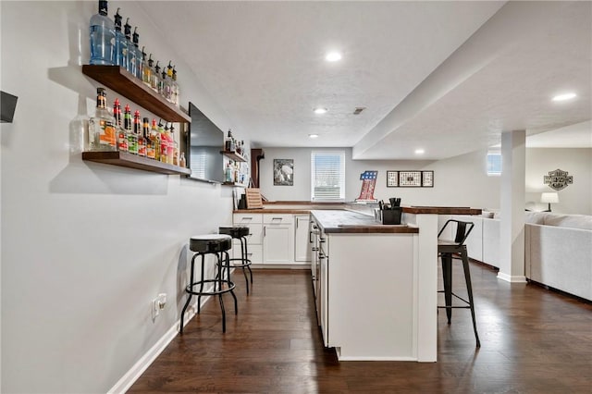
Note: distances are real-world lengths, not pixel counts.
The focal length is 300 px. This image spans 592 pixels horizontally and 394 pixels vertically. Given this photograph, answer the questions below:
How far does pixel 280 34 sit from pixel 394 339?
219 cm

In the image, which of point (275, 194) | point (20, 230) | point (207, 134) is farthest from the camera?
point (275, 194)

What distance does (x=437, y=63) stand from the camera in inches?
97.3

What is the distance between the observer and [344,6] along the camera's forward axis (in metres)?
1.76

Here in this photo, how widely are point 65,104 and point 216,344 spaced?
178 centimetres

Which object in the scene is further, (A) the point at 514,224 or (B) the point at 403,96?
(A) the point at 514,224

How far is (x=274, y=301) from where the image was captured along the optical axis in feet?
10.3

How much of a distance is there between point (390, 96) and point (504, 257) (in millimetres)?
2739

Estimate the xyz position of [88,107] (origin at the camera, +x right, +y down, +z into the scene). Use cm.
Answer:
(-94, -40, 137)

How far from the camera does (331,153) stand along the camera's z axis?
681 cm

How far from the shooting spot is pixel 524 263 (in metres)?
3.98

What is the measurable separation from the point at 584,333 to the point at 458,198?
490 cm

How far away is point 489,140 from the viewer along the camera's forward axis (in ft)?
14.9

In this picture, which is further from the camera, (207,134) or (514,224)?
(514,224)

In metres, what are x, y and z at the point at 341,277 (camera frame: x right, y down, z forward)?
(0.31, 0.54, 2.02)

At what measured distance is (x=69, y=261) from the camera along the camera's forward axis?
1261 millimetres

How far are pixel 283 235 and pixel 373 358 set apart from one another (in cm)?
270

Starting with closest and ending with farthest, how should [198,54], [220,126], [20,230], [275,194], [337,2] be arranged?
[20,230] → [337,2] → [198,54] → [220,126] → [275,194]

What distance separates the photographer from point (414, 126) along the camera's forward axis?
12.0 ft

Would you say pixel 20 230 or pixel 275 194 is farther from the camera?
pixel 275 194

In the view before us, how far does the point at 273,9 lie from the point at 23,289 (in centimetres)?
181

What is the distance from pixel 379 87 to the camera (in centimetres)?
304

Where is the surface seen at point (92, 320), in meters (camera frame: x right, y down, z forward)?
(-0.94, 0.57, 1.40)
